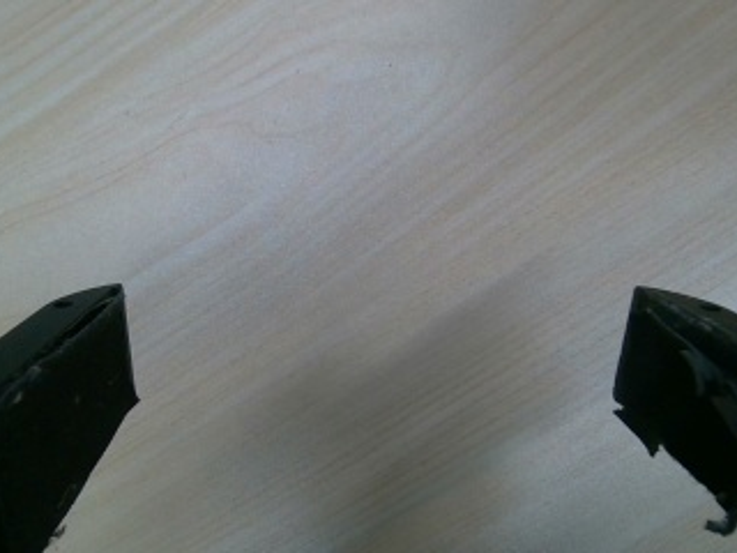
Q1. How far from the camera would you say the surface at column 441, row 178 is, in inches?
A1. 5.3 in

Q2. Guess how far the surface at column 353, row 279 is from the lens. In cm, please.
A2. 13.5 cm

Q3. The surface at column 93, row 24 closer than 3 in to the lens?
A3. Nope

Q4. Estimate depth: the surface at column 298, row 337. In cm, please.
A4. 13.4 cm

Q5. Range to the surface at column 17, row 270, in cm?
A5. 14.0 cm

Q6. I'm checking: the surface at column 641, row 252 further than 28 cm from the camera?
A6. Nope

